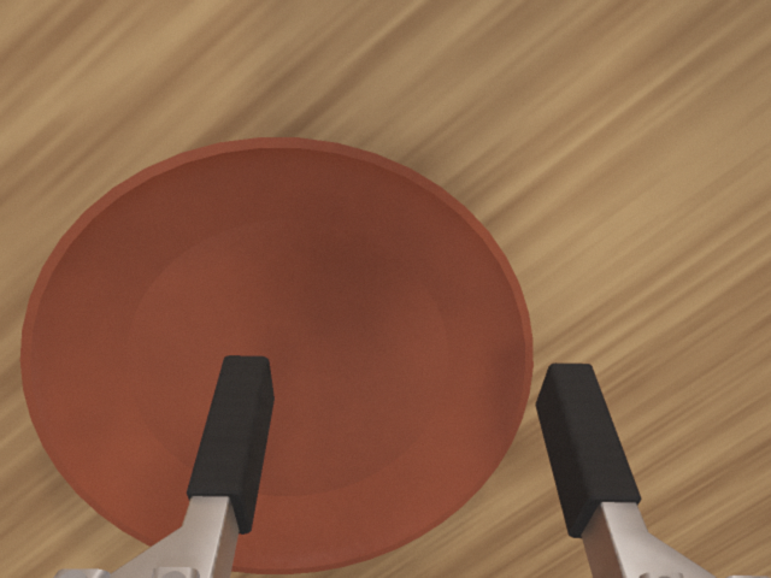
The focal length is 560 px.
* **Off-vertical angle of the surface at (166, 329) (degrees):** 90
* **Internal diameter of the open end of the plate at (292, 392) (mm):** 156
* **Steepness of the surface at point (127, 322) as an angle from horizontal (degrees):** 20
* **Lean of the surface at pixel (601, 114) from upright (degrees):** 90
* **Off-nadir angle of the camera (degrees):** 24
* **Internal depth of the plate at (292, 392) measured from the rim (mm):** 12
